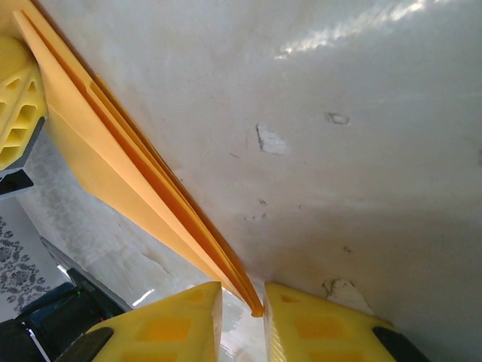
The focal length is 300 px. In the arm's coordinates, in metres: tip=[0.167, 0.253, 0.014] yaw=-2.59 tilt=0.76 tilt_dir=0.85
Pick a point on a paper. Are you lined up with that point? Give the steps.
Paper: at (114, 143)
Going straight down, the gripper lands at: (247, 292)
Gap right in the image ~ -0.064 m
Gap up in the image ~ 0.030 m
Image right, in the arm's axes = (cos(yaw), sin(yaw)) = (cos(-2.59), sin(-2.59)) = (-0.852, -0.524)
Image up, in the arm's axes = (-sin(yaw), cos(yaw)) = (0.524, -0.852)
Move = gap right * image right + gap up * image up = -0.064 * (-0.852, -0.524) + 0.030 * (0.524, -0.852) = (0.070, 0.008) m
Target = tip + move = (0.167, 0.253) + (0.070, 0.008) = (0.237, 0.261) m
Length of the move = sqrt(0.070**2 + 0.008**2) = 0.070 m
Lined up (within 0.02 m)? 0.070 >= 0.02, so no
